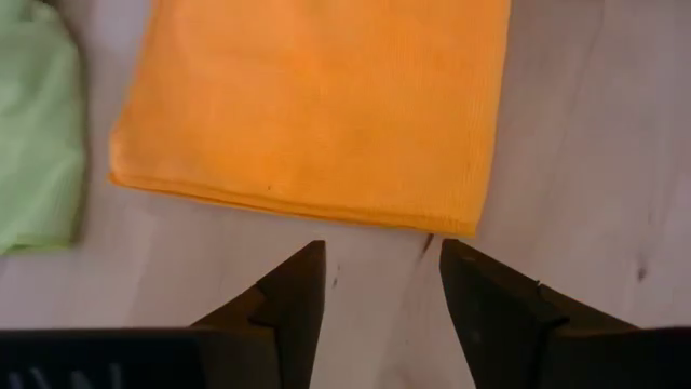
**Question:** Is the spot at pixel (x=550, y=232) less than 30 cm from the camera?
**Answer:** Yes.

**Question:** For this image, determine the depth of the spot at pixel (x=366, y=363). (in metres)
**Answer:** 0.166 m.

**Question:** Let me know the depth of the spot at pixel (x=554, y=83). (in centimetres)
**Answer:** 16.0 cm.

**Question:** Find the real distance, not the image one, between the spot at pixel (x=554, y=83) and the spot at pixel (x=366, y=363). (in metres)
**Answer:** 0.158 m.

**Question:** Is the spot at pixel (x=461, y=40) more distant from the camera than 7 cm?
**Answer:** Yes.

